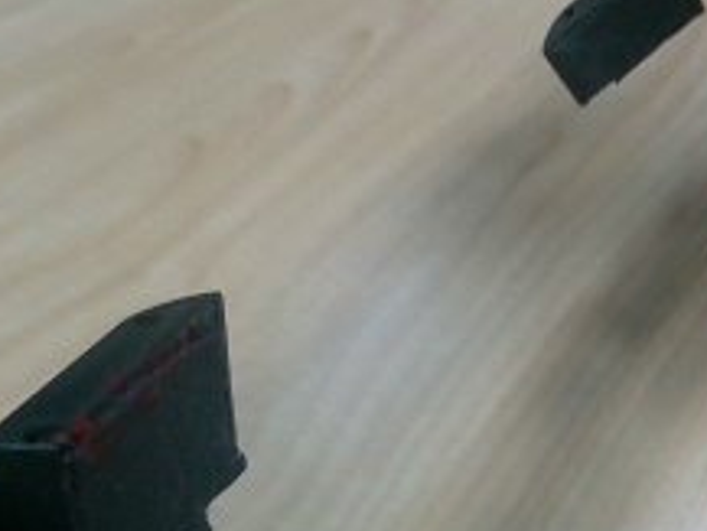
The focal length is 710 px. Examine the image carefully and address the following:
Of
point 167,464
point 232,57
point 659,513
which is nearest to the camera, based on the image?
point 167,464

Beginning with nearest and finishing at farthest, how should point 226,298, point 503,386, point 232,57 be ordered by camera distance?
point 503,386 < point 226,298 < point 232,57

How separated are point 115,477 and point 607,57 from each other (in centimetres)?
15.9

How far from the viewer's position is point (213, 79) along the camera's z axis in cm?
28.4

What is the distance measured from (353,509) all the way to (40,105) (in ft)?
0.621

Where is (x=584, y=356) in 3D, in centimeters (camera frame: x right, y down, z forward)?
(6.9, 2.7, 20.3)

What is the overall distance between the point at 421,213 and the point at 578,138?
0.241 feet

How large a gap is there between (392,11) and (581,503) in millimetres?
226

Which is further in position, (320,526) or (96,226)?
(96,226)

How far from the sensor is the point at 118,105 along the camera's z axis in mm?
274

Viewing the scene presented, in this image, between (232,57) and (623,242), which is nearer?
(623,242)

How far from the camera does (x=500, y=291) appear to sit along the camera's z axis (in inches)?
8.60

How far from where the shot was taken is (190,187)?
0.248 metres

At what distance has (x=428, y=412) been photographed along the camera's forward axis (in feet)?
0.632

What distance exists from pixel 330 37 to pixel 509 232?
12.3 cm

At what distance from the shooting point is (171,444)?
3.27 inches

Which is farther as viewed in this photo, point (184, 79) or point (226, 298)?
point (184, 79)

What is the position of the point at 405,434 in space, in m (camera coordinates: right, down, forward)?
(0.014, 0.046, 0.188)

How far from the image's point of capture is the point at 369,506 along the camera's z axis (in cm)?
17.6

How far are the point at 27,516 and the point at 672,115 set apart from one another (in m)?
0.273

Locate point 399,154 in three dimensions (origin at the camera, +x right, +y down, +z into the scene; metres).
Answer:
(0.017, -0.040, 0.258)

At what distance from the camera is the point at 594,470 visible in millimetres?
180

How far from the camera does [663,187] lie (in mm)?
247
